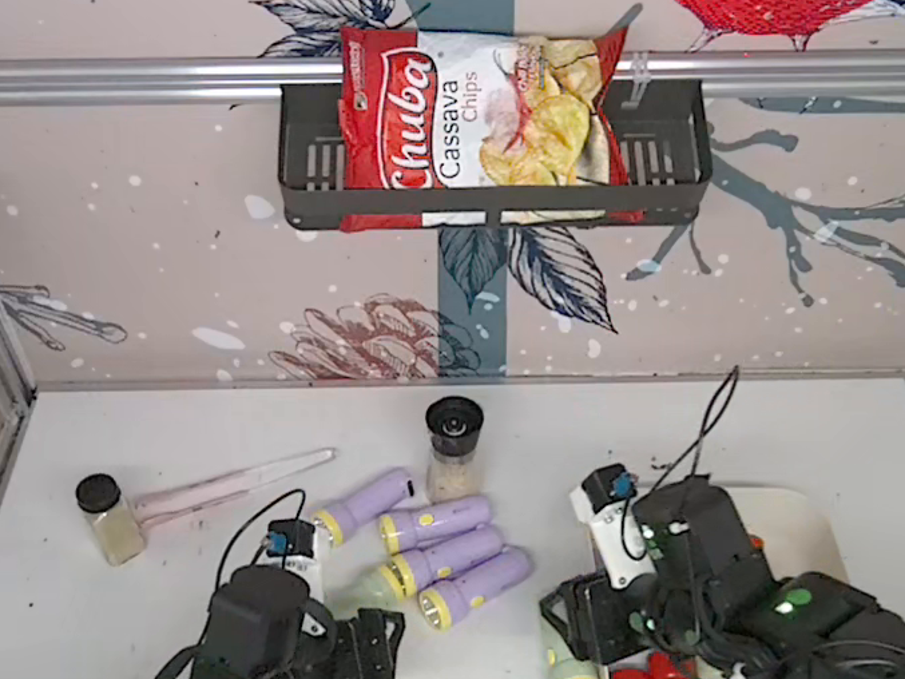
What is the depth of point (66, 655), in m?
1.000
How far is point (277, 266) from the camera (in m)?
1.151
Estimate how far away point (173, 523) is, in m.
1.099
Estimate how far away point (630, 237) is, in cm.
113.2
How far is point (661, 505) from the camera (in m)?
0.665
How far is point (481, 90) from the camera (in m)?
0.875
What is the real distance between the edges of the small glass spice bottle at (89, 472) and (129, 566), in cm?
11.9
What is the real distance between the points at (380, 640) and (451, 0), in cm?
61.0
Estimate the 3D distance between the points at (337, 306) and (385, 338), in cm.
7.5
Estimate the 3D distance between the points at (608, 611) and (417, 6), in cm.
60.3
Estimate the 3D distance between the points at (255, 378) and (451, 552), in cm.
39.9
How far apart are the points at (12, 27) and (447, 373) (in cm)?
62.0
